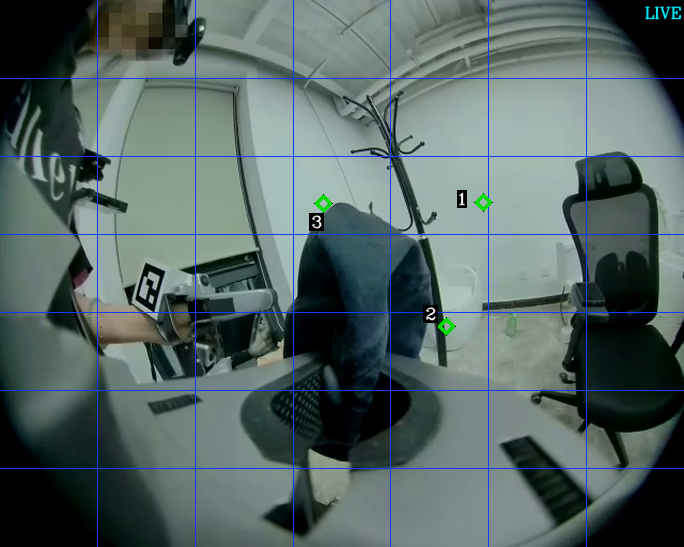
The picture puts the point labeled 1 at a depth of 124 cm.
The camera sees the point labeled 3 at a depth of 110 cm.
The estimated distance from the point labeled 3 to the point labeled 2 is 131 cm.
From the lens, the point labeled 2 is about 110 cm away.
